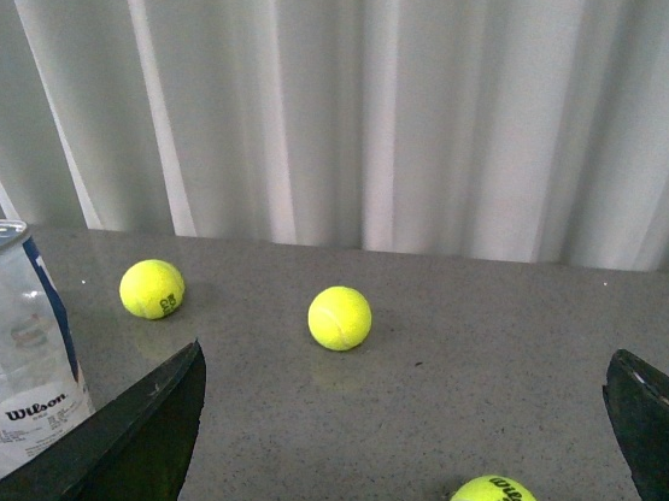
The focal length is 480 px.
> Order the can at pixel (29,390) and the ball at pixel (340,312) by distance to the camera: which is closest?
The can.
